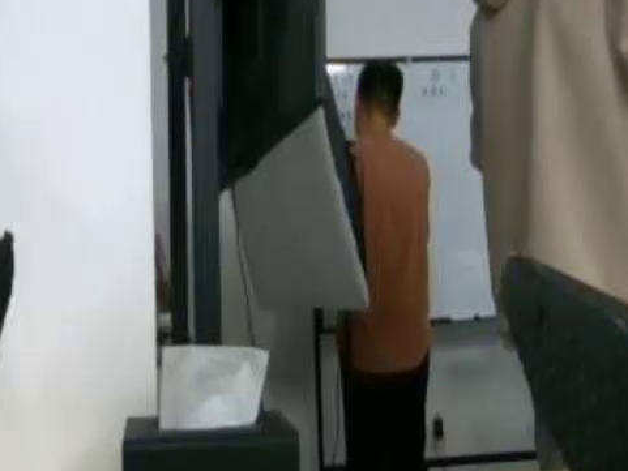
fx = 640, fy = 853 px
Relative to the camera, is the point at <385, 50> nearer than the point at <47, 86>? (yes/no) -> no
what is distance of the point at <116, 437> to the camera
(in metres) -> about 0.83 meters
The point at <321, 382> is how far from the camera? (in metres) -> about 3.08 meters
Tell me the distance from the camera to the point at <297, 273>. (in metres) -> about 2.16 meters
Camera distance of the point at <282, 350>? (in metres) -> about 3.23 meters
